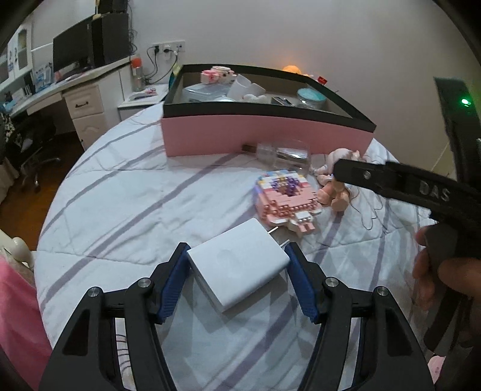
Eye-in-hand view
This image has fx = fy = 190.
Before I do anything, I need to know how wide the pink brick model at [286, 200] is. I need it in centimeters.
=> roughly 5.3 cm
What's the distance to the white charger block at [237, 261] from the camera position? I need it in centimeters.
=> The white charger block at [237, 261] sits about 9.6 cm away.
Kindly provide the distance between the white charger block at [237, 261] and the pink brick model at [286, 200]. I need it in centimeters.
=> Approximately 6.0 cm.
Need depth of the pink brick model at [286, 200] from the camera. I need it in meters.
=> That's 0.132 m.
